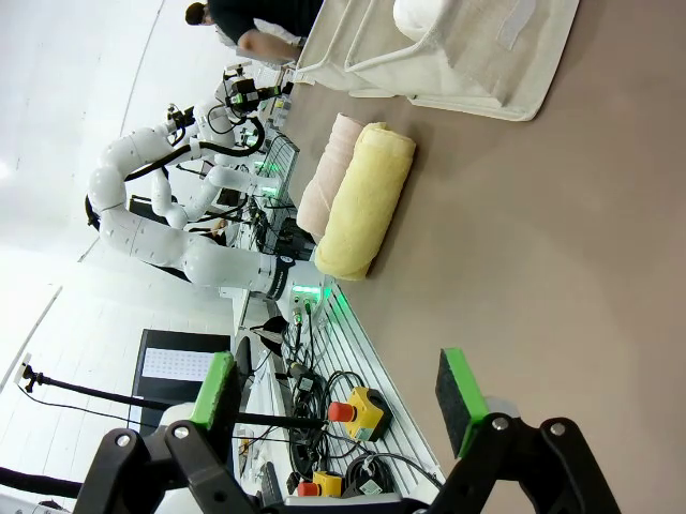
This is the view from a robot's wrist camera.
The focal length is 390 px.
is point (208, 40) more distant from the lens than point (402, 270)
yep
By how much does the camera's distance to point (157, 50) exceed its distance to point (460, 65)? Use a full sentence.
The offset in depth of point (157, 50) relative to point (460, 65) is 352.4 cm.
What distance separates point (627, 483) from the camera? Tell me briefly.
Looking through the camera, point (627, 483) is about 16.7 cm away.
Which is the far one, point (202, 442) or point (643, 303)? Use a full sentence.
Of the pair point (202, 442) and point (643, 303), the one farther out is point (643, 303).
